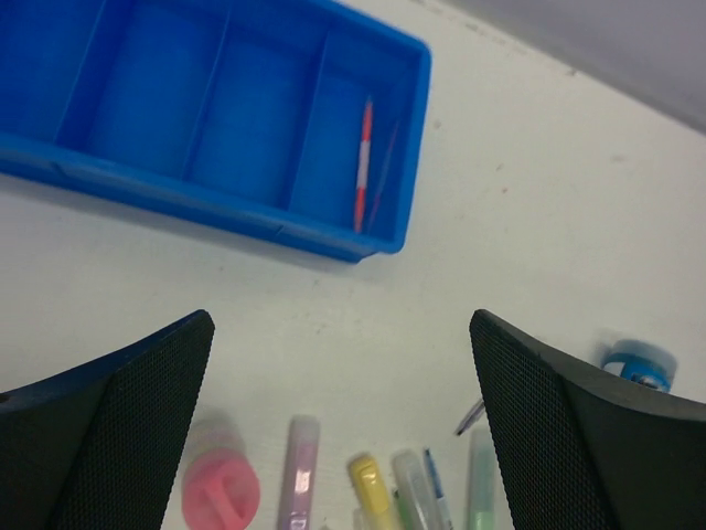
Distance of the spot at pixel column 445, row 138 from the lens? About 0.475 metres
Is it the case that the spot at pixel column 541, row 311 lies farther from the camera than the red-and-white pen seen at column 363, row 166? Yes
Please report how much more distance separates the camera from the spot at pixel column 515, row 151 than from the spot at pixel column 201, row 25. About 0.126 metres
